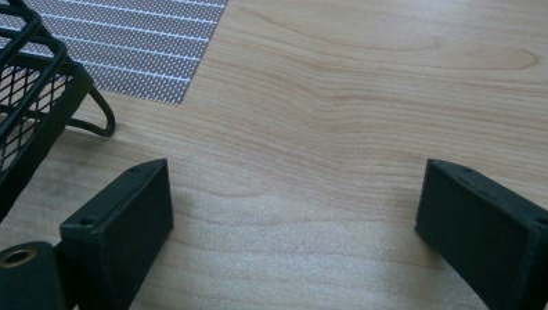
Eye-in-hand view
In terms of distance from the camera, does the point at (432, 93) exceed the point at (447, 18)? True or false?
False.

Is the separation between the point at (274, 8) and the camera under 20 cm? True or false?
True.

Where along the depth axis is the point at (400, 172), counting from the camera (centimetres)?
11.1 cm.

Distance from the point at (274, 8) to the point at (181, 188) (centimetres)?
10.4 cm.

